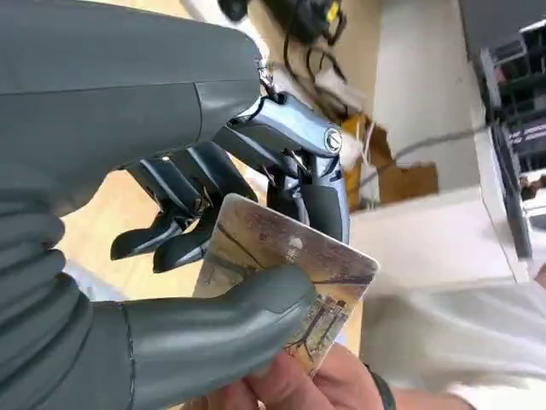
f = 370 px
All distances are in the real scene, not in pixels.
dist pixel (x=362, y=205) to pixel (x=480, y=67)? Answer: Best guess: 23.5 cm.
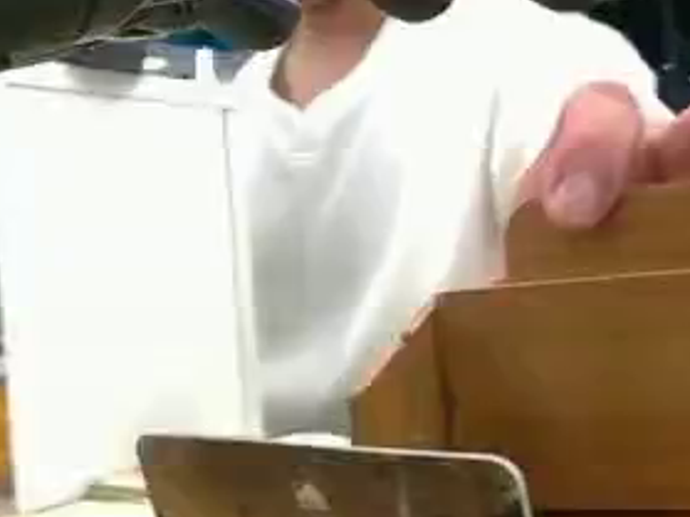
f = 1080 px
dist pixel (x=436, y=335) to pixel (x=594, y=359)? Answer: Best guess: 3.9 cm.
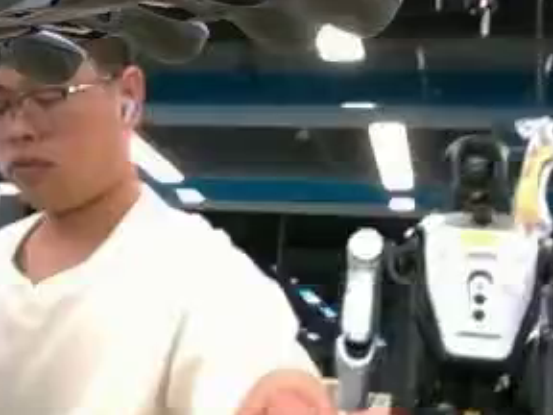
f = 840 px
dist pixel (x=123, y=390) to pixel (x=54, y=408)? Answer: Best guess: 8.3 cm.
